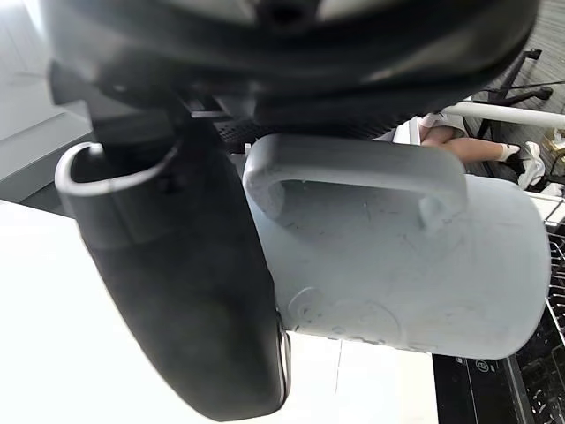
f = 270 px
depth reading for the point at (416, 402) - 27.8 centimeters.
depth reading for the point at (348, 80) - 4.7 centimeters.
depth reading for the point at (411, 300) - 8.0 centimeters.
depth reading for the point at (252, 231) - 6.2 centimeters.
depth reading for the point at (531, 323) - 7.7 centimeters.
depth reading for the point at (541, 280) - 7.6 centimeters.
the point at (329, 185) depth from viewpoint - 8.4 centimeters.
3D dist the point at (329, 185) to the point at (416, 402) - 30.8 centimeters.
